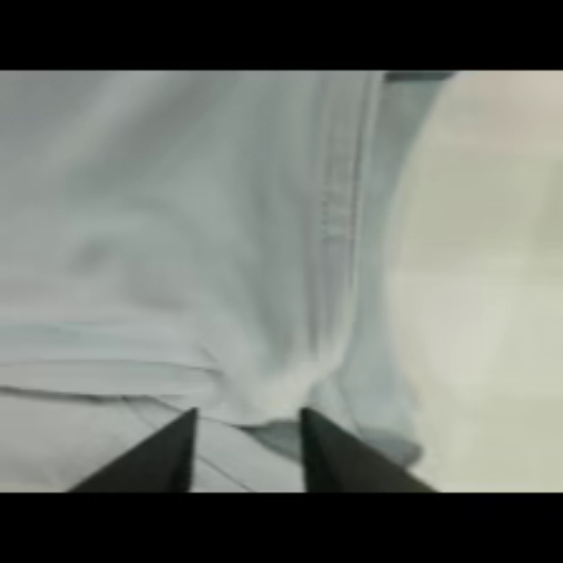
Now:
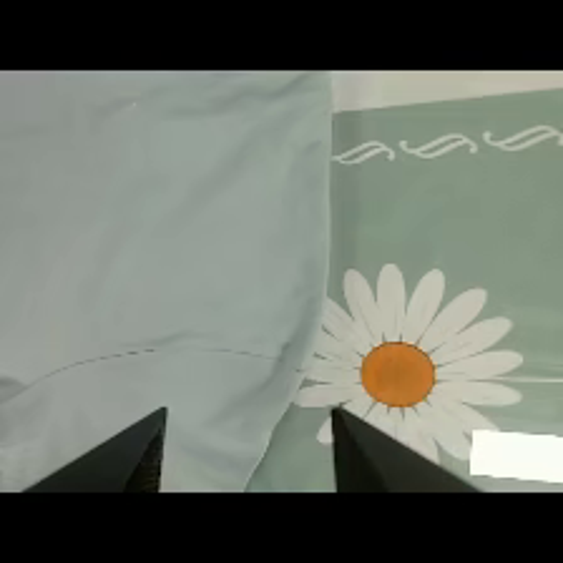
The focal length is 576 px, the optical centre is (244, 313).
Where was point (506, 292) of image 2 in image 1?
out of view
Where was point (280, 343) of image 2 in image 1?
out of view
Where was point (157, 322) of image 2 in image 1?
out of view
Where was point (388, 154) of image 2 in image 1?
out of view
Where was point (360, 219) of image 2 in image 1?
out of view
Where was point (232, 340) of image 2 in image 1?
out of view
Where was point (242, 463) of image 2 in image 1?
out of view
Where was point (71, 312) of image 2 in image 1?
out of view
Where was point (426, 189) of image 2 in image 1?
out of view
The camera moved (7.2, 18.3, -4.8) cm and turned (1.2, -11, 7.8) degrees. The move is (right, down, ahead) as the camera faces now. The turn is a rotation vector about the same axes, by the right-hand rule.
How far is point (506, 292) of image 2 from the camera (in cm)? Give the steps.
In image 1: out of view, so can't triangulate
Depth ≈ 27.8 cm
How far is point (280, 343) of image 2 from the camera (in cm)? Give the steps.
In image 1: out of view, so can't triangulate
Depth ≈ 31.9 cm
